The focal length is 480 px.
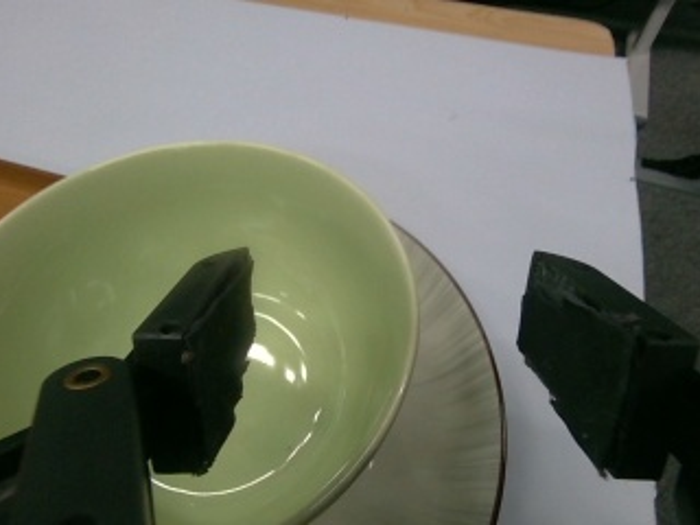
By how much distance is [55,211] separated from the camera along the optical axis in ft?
0.50

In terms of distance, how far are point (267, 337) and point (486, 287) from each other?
0.326ft

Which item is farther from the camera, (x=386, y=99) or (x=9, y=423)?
(x=386, y=99)

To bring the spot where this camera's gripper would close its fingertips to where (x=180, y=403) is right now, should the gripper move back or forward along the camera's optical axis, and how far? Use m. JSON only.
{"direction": "back", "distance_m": 0.042}

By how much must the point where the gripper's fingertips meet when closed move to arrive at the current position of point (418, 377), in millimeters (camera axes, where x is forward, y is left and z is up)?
(58, -18, -35)

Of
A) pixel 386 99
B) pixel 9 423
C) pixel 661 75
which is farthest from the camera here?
pixel 661 75

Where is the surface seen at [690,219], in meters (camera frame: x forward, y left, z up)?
(1.077, -0.765, 0.096)

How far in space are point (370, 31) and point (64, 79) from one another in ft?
0.71

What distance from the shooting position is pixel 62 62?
0.32 meters

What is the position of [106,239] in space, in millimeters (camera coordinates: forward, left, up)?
(162, 85, 8)

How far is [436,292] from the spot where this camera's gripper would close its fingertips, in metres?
0.07

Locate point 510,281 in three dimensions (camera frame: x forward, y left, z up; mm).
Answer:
(217, -73, -8)

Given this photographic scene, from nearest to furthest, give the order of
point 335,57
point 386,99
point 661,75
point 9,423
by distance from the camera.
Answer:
1. point 9,423
2. point 386,99
3. point 335,57
4. point 661,75

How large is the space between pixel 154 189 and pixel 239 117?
0.14m

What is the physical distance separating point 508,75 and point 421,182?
0.12 meters

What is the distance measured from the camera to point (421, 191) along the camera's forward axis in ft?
0.82

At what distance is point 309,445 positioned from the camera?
0.539 feet

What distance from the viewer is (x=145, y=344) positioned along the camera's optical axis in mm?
68

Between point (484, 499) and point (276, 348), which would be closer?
point (484, 499)

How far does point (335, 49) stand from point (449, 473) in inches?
11.42

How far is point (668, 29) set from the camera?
147.5 cm

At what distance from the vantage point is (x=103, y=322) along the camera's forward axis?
0.17 meters

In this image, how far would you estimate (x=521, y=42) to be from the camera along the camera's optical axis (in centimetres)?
37.9

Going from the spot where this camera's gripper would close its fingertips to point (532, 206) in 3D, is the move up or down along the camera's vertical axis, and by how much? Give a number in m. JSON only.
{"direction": "up", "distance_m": 0.035}

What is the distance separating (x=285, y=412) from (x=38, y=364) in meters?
0.08

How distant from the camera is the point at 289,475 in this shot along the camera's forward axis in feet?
0.52

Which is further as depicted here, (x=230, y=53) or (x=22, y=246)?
(x=230, y=53)
